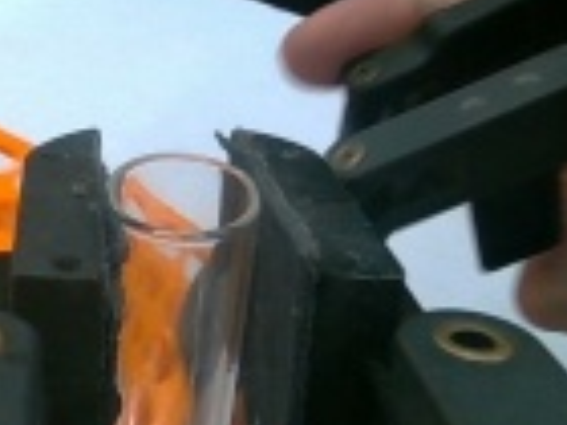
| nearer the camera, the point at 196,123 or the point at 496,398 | point at 496,398 |
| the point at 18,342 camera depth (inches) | 2.8 |
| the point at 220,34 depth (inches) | 19.6 |
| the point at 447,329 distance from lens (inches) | 3.1 |
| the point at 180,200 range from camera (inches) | 3.6 |
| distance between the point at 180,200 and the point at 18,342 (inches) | 1.1 |
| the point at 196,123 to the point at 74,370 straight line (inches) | 14.0 |
